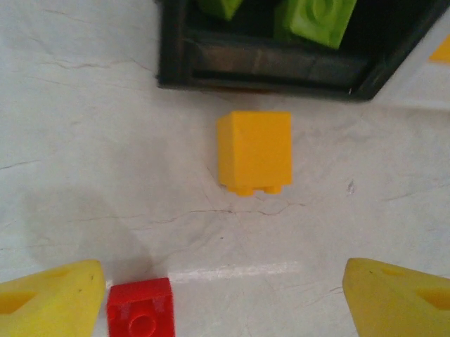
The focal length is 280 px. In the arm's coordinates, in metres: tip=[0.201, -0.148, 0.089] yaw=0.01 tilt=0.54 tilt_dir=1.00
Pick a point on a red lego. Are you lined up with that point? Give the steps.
Red lego: pixel (139, 307)
Where the gripper would land: (183, 228)
Offset right in the image ≈ -0.025 m
Offset up in the image ≈ -0.033 m
Image right, in the arm's axes = (cos(yaw), sin(yaw)) = (cos(0.01), sin(0.01)) = (1.000, 0.010)
Image up, in the arm's axes = (-sin(yaw), cos(yaw)) = (-0.010, 1.000)
Move = offset right · image right + offset up · image up = -0.025 · (1.000, 0.010) + (-0.033) · (-0.010, 1.000) = (-0.025, -0.033) m
New position = tip + move = (0.201, -0.148) + (-0.025, -0.033) = (0.176, -0.181) m
Distance to move = √((-0.025)² + (-0.033)²) = 0.041 m
Lined up (within 0.02 m)? 0.041 ≥ 0.02, so no
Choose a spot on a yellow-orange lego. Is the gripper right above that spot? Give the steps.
Yellow-orange lego: pixel (254, 138)
Where the gripper would land: (183, 228)
Offset right in the image ≈ 0.030 m
Offset up in the image ≈ 0.051 m
Image right, in the arm's axes = (cos(yaw), sin(yaw)) = (cos(0.01), sin(0.01)) = (1.000, 0.010)
Image up, in the arm's axes = (-sin(yaw), cos(yaw)) = (-0.010, 1.000)
Move = offset right · image right + offset up · image up = 0.030 · (1.000, 0.010) + 0.051 · (-0.010, 1.000) = (0.029, 0.051) m
New position = tip + move = (0.201, -0.148) + (0.029, 0.051) = (0.230, -0.097) m
Distance to move = √(0.029² + 0.051²) = 0.059 m
Lined up (within 0.02 m)? 0.059 ≥ 0.02, so no
